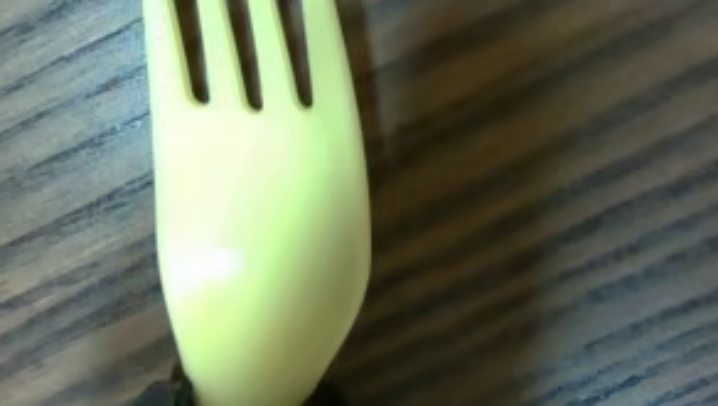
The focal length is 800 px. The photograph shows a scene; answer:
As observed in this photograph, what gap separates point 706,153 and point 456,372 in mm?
38

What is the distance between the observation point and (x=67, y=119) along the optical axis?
0.301 feet

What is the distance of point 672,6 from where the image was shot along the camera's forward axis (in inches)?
3.54

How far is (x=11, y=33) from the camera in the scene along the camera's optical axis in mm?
89

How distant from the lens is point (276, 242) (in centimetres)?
8.8

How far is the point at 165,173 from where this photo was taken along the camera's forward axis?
0.089 m

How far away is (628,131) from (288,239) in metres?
0.039

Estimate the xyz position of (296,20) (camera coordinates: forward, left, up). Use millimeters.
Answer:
(88, 7, 20)

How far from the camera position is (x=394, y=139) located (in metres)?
0.093

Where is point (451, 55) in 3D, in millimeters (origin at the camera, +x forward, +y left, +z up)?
(91, -10, 17)

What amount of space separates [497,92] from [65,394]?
0.066 metres

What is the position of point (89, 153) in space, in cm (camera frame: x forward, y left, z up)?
(9.3, 3.3, 0.6)

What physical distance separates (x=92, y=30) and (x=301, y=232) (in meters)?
0.034

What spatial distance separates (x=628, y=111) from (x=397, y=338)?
3.7 cm

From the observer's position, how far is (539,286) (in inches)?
3.85

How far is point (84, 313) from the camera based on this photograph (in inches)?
3.86

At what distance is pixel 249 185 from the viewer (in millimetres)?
87
